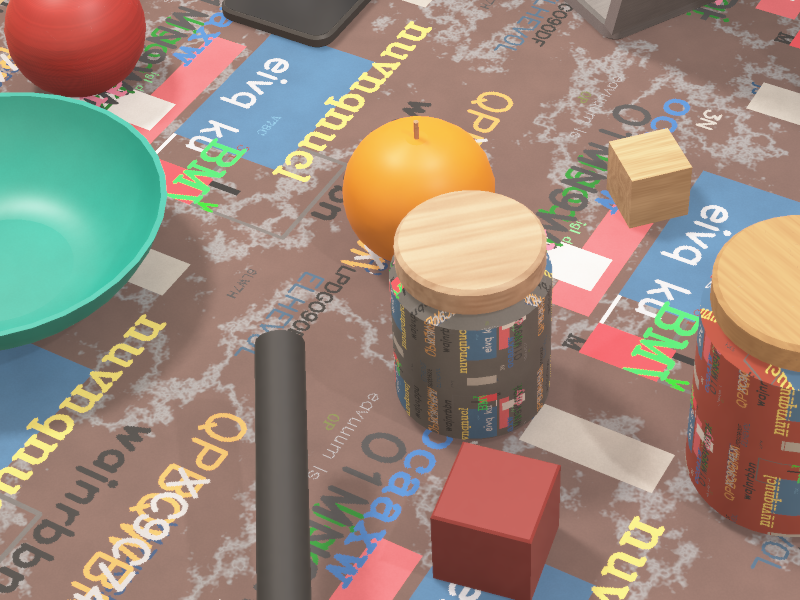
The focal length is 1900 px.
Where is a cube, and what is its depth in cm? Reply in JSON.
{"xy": [495, 521], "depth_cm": 77.9}
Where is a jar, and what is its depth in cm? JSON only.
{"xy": [471, 314], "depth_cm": 80.8}
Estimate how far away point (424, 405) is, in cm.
85.4
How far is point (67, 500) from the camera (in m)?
0.85
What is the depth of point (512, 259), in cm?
80.9
